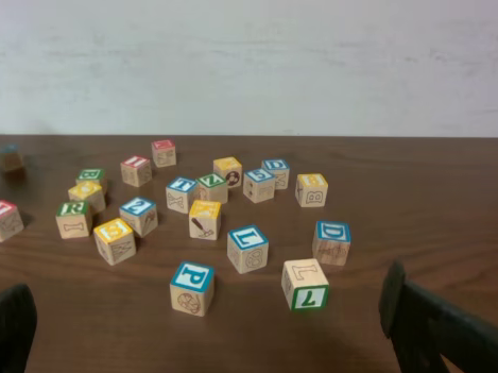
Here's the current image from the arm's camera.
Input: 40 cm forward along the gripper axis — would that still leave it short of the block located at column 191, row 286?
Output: no
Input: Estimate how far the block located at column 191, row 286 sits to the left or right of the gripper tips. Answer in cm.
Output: The lateral move that lines the hand up with the block located at column 191, row 286 is 1.3 cm to the left.
